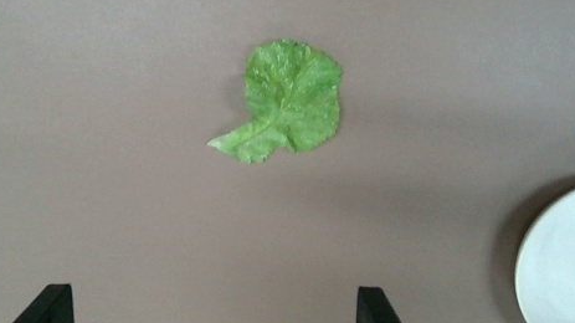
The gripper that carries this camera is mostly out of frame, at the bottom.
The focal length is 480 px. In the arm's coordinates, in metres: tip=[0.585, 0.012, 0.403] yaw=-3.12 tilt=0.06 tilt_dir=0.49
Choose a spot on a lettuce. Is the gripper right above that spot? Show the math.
Lettuce: at (286, 101)
Spot straight below the gripper: (253, 146)
Error right in the picture ≈ 0.038 m
Error up in the picture ≈ 0.052 m
Picture right, in the arm's axes = (cos(yaw), sin(yaw)) = (cos(-3.12), sin(-3.12)) = (-1.000, -0.022)
Picture up, in the arm's axes = (-sin(yaw), cos(yaw)) = (0.022, -1.000)
Move = error right * picture right + error up * picture up = 0.038 * (-1.000, -0.022) + 0.052 * (0.022, -1.000) = (-0.037, -0.053) m
Goal = tip + move = (0.585, 0.012) + (-0.037, -0.053) = (0.548, -0.041) m
Length of the move = sqrt((-0.037)^2 + (-0.053)^2) = 0.065 m
Lined up (within 0.02 m)? 0.065 >= 0.02, so no
